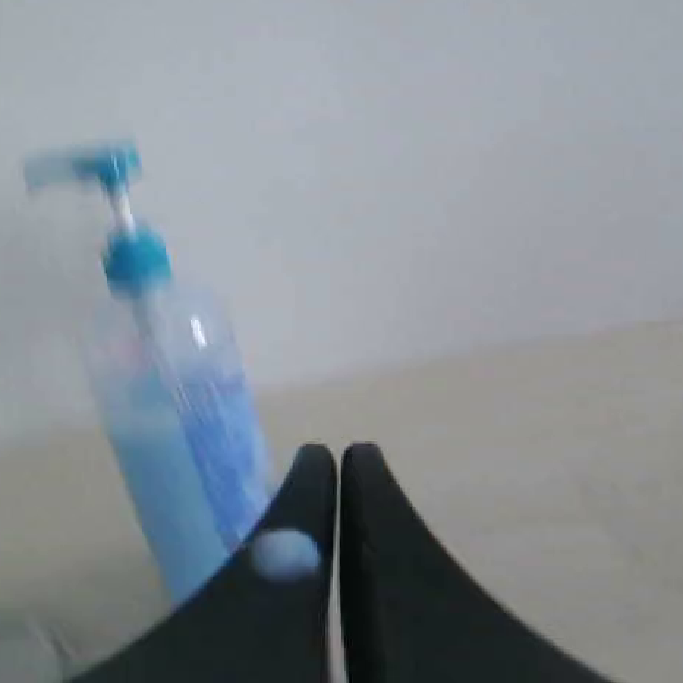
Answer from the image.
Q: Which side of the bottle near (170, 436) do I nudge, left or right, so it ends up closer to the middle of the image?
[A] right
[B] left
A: [B]
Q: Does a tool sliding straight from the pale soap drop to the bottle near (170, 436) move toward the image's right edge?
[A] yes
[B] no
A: [B]
